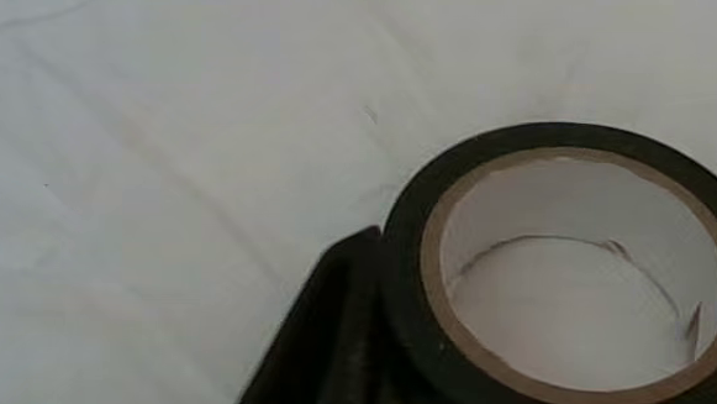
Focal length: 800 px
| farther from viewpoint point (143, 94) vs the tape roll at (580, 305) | Point (143, 94) |
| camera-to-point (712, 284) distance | 10 centimetres |
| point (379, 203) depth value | 13 centimetres |
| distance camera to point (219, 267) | 13 centimetres |
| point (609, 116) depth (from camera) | 13 centimetres |
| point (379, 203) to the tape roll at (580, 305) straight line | 4 centimetres |
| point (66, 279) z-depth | 13 centimetres |
